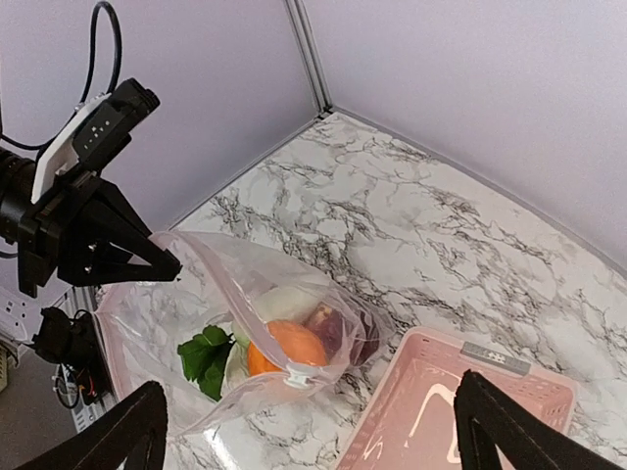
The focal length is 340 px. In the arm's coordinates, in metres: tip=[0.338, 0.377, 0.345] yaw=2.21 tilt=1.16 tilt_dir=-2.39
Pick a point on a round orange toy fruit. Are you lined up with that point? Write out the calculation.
Round orange toy fruit: at (301, 345)
Going straight down, the gripper lands at: (377, 448)
Error right in the picture: about -0.055 m
Error up in the picture: about 0.094 m
Picture right, in the arm's axes = (cos(yaw), sin(yaw)) = (cos(2.21), sin(2.21)) = (-0.597, 0.803)
Picture up, in the arm's axes = (-sin(yaw), cos(yaw)) = (-0.803, -0.597)
Move = error right * picture right + error up * picture up = -0.055 * (-0.597, 0.803) + 0.094 * (-0.803, -0.597) = (-0.043, -0.100) m
Goal = tip + move = (0.338, 0.377) + (-0.043, -0.100) = (0.295, 0.277) m
Distance to move = sqrt((-0.043)^2 + (-0.100)^2) = 0.109 m
Lined up (within 0.02 m)? 0.109 >= 0.02, so no
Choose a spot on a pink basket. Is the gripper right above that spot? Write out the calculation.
Pink basket: at (406, 428)
Going straight down, the gripper lands at: (377, 448)
Error right in the picture: about 0.037 m
Error up in the picture: about 0.020 m
Picture right, in the arm's axes = (cos(yaw), sin(yaw)) = (cos(2.21), sin(2.21)) = (-0.597, 0.803)
Picture up, in the arm's axes = (-sin(yaw), cos(yaw)) = (-0.803, -0.597)
Move = error right * picture right + error up * picture up = 0.037 * (-0.597, 0.803) + 0.020 * (-0.803, -0.597) = (-0.038, 0.018) m
Goal = tip + move = (0.338, 0.377) + (-0.038, 0.018) = (0.300, 0.395) m
Distance to move = sqrt((-0.038)^2 + 0.018^2) = 0.042 m
Lined up (within 0.02 m)? 0.042 >= 0.02, so no
